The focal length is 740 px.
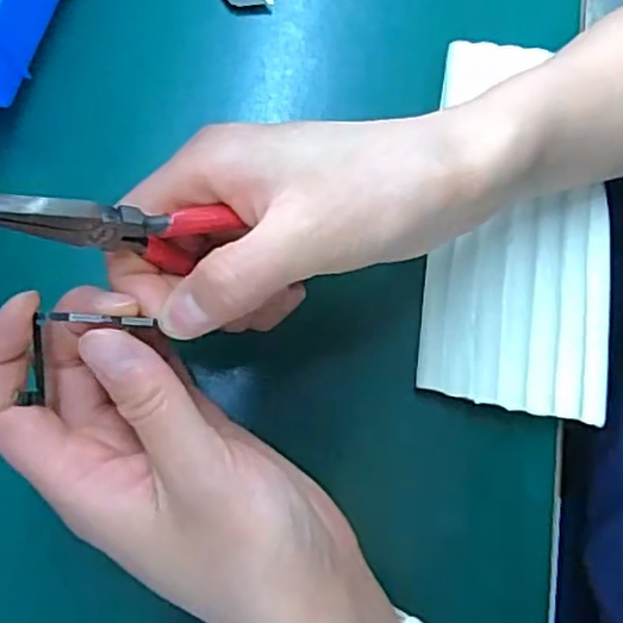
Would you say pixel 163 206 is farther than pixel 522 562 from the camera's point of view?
No

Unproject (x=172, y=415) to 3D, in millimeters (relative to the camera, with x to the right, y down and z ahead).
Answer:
(-42, 31, 226)

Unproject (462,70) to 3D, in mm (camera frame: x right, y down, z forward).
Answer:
(72, -115, 347)

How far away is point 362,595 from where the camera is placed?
0.26 meters

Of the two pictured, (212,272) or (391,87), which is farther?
(391,87)

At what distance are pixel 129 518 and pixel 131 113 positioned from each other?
0.665 feet

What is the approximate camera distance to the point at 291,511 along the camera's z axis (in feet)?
0.74

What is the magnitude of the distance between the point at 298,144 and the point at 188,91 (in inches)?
5.66

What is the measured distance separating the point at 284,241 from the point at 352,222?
22 mm

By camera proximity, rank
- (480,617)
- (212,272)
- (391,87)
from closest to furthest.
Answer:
(212,272) < (480,617) < (391,87)

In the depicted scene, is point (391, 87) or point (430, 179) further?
point (391, 87)

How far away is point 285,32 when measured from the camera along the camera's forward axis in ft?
1.17

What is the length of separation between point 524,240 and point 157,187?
0.17 m

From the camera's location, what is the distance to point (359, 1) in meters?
0.36

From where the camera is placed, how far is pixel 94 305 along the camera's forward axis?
0.23m

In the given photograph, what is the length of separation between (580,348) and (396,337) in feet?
0.26

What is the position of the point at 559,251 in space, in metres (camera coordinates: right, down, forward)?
(0.108, -0.027, 0.334)

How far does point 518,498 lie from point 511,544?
0.062ft

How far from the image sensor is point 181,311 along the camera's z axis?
0.749ft

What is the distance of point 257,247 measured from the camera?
0.22 m

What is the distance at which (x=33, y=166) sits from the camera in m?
0.34

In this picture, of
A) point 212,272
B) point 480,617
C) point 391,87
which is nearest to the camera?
point 212,272

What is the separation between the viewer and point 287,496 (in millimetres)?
229
